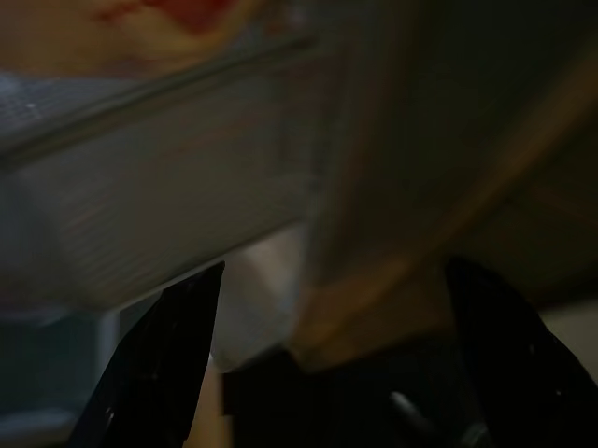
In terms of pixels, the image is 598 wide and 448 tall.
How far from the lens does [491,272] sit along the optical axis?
0.345ft
